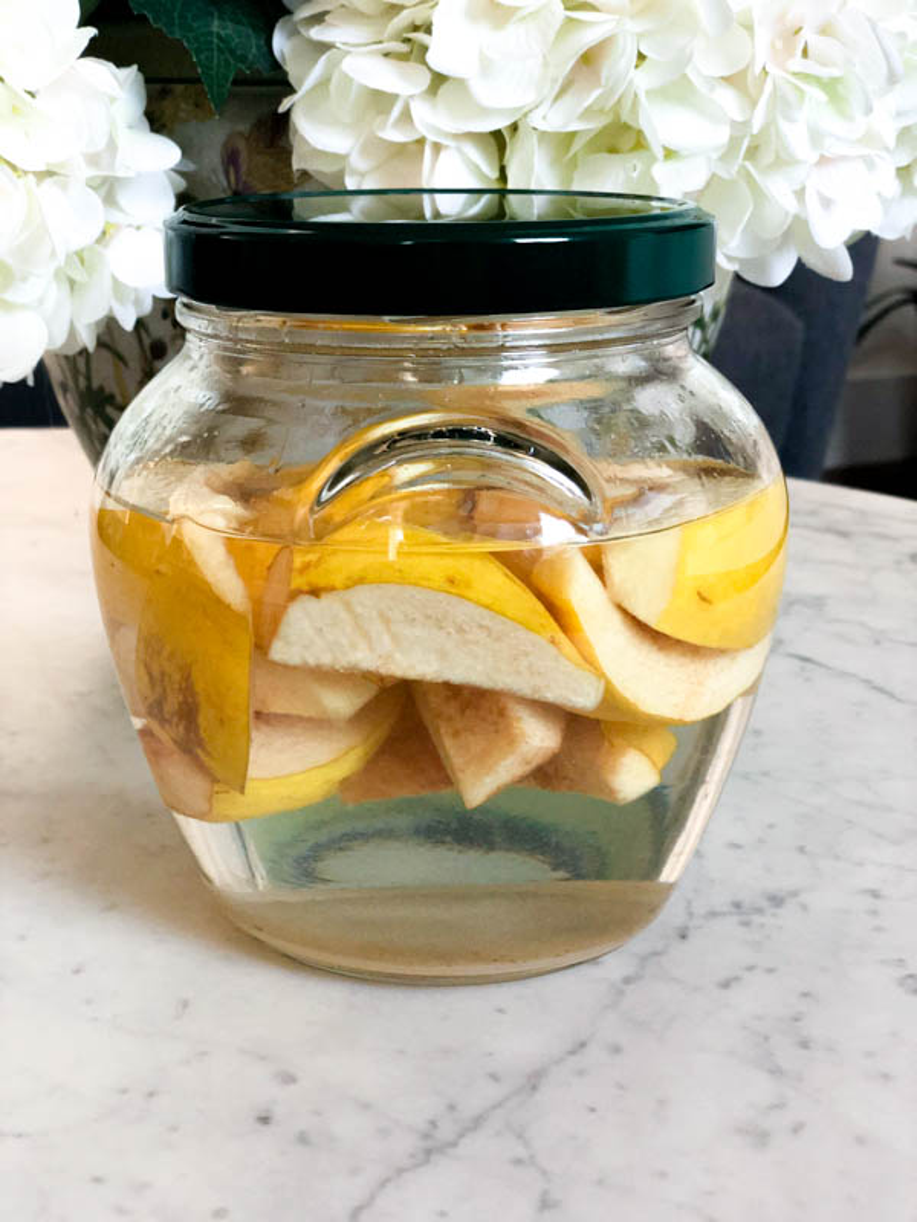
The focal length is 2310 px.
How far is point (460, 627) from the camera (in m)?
0.372
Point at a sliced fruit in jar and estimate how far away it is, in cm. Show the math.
Location: (428, 617)
Edges: (294, 584), (599, 678)
Size in the image = sqrt((599 - 294)^2 + (678 - 584)^2) = 319 px
True size: about 5.2 cm
Depth = focal length * true size / size in the image = 2310 * 5.2 / 319 = 37.7 cm
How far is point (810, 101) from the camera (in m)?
0.441
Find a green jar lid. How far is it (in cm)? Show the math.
Location: (436, 254)
Edges: (165, 249), (711, 249)
Size in the image = 711 - 165 = 546 px
True size: about 8.7 cm
Depth = focal length * true size / size in the image = 2310 * 8.7 / 546 = 36.8 cm
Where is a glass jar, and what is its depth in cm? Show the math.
Location: (440, 570)
Edges: (434, 197), (447, 979)
Size in the image = sqrt((447 - 434)^2 + (979 - 197)^2) = 782 px
True size: about 13.1 cm
Depth = focal length * true size / size in the image = 2310 * 13.1 / 782 = 38.7 cm
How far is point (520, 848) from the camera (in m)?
0.396
